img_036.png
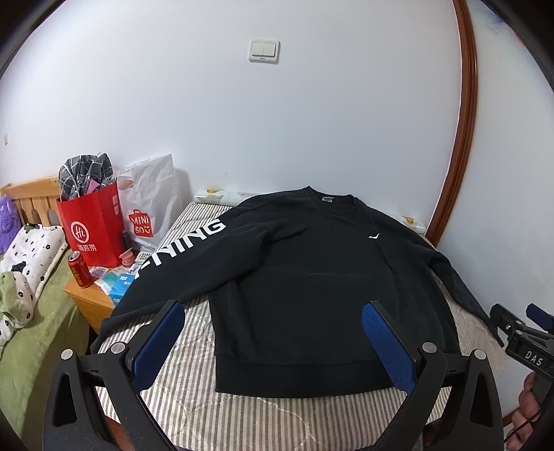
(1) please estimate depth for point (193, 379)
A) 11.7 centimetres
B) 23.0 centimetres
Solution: B
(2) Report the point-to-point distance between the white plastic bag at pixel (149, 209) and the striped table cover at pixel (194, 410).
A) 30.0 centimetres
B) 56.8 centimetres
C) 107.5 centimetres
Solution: B
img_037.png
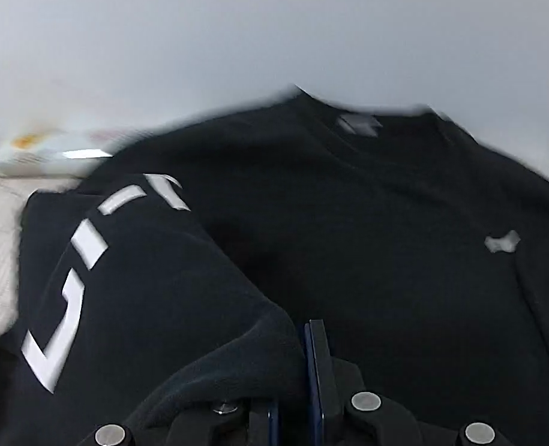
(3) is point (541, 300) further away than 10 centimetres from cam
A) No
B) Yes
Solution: B
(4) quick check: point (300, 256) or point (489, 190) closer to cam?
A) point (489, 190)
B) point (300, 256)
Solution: B
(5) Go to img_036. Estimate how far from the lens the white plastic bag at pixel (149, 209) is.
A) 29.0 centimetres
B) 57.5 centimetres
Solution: B
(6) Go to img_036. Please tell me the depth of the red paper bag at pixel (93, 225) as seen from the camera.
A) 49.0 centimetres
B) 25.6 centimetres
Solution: A
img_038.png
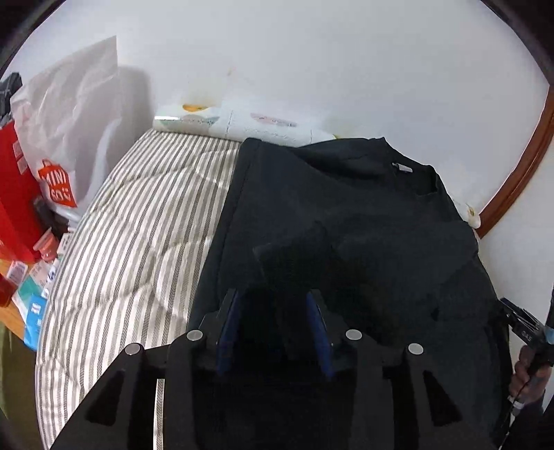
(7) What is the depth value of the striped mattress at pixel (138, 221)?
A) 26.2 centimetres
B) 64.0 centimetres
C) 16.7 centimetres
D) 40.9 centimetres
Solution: C
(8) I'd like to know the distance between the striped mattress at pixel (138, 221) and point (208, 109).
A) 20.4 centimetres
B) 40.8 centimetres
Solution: A
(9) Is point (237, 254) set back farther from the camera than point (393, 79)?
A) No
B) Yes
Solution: A
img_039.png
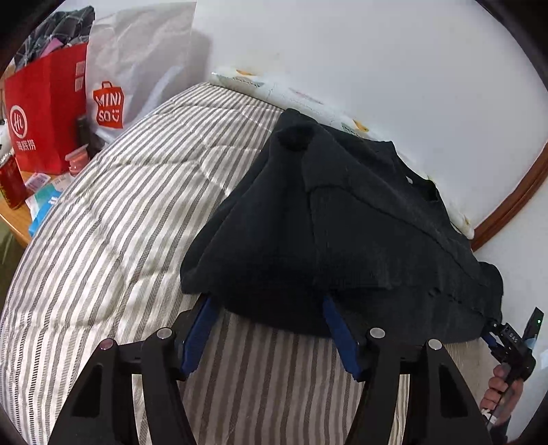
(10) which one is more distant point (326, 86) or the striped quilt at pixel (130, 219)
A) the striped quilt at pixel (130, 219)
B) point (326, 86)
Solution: B
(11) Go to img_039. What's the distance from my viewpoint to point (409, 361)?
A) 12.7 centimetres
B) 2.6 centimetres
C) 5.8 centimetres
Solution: C
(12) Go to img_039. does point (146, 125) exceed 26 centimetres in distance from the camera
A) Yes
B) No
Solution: B
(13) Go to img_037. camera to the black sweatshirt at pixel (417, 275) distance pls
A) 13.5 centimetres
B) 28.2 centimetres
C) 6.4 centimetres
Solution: B
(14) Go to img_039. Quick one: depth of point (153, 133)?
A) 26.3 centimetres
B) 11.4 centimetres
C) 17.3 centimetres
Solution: C
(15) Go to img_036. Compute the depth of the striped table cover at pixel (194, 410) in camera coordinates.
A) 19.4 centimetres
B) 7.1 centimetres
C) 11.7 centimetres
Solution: A
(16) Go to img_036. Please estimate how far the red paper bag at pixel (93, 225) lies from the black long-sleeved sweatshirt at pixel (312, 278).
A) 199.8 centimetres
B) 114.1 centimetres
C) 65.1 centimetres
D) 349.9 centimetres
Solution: C
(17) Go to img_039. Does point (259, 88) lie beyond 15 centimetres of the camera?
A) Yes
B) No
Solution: A
